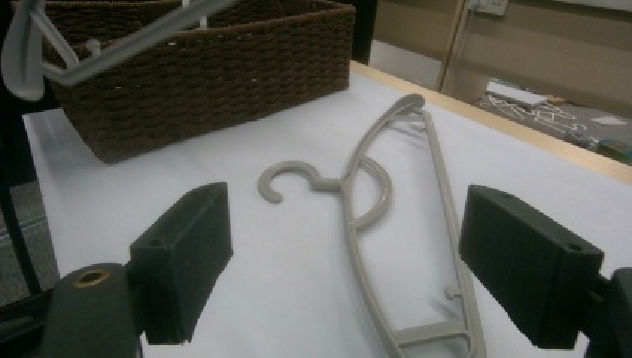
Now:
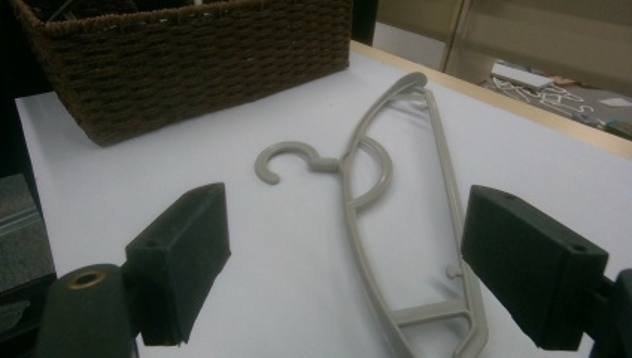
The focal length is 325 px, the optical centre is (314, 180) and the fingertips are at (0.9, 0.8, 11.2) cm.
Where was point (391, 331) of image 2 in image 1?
[392, 351]
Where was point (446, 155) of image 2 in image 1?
[444, 177]
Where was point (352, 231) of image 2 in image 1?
[353, 250]
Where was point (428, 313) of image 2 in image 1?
[428, 334]
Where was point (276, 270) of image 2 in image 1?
[279, 288]
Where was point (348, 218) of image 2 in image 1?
[349, 238]
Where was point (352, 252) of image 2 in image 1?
[353, 271]
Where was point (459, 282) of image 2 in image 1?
[458, 302]
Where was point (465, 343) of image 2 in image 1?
out of view
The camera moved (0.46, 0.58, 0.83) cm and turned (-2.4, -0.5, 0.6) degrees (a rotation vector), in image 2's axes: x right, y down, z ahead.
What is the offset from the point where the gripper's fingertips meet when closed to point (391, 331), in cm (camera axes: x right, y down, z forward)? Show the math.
Match in image 1: (392, 351)
Lens distortion: small
Corrected for the turn = (392, 351) rotated by (2.4, 0.5, -0.6) degrees = (395, 334)
Disparity in x = 395 - 391 = 4 px, too small to triangulate
Depth ≈ 19.1 cm
Right of the camera = (x - centre x) × depth / focal length = (391 - 314) × 19.1 / 325 = 4.5 cm
Down from the camera = (y - centre y) × depth / focal length = (331 - 180) × 19.1 / 325 = 8.9 cm
Offset = (right, down, depth) - fingertips = (4.5, 8.9, 19.1) - (0.9, 0.8, 11.2) = (3.6, 8.1, 7.9) cm
Would closing now pinch that exact spot? no
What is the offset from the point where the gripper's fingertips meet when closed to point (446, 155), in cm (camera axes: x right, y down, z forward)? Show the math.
Match in image 1: (444, 177)
Lens distortion: small
Corrected for the turn = (444, 177) rotated by (2.4, 0.5, -0.6) degrees = (447, 162)
Disparity in y = 162 - 155 = 7 px, too small to triangulate
Depth ≈ 30.5 cm
Right of the camera = (x - centre x) × depth / focal length = (446 - 314) × 30.5 / 325 = 12.4 cm
Down from the camera = (y - centre y) × depth / focal length = (155 - 180) × 30.5 / 325 = -2.3 cm
Offset = (right, down, depth) - fingertips = (12.4, -2.3, 30.5) - (0.9, 0.8, 11.2) = (11.5, -3.1, 19.3) cm
Would closing now pinch that exact spot? no
